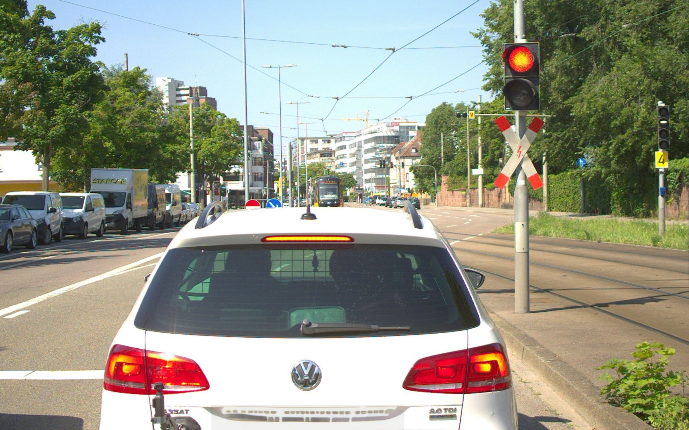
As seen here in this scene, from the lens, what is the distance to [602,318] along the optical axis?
43.8 ft

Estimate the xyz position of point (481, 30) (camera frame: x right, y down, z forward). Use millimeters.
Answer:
(7110, -9159, 62910)

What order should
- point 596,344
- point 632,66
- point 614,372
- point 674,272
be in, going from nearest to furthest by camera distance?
point 614,372, point 596,344, point 674,272, point 632,66

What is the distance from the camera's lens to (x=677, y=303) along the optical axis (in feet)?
49.4

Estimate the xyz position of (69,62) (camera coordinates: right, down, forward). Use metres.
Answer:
(-12.36, -6.65, 55.69)

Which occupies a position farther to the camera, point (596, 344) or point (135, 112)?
point (135, 112)

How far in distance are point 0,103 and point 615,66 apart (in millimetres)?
26997

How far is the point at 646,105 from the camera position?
51573mm

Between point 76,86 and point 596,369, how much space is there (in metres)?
49.1

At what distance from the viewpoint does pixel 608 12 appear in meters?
58.1

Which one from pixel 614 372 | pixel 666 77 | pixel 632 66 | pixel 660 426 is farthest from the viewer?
pixel 632 66

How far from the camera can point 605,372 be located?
950cm

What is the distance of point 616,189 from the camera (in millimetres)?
63266

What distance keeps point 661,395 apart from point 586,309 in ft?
22.5

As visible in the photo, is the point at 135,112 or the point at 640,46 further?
the point at 135,112

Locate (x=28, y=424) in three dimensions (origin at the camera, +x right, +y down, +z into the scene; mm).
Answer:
(-2066, 1402, 8099)

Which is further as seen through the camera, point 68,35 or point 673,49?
point 68,35

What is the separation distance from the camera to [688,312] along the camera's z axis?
1383 cm

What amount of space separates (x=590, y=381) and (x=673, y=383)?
1.12 meters

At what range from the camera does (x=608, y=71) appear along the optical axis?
2189 inches

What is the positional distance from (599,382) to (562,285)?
30.6 feet

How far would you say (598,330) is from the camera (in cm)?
1224

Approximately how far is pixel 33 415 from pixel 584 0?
53.1 metres
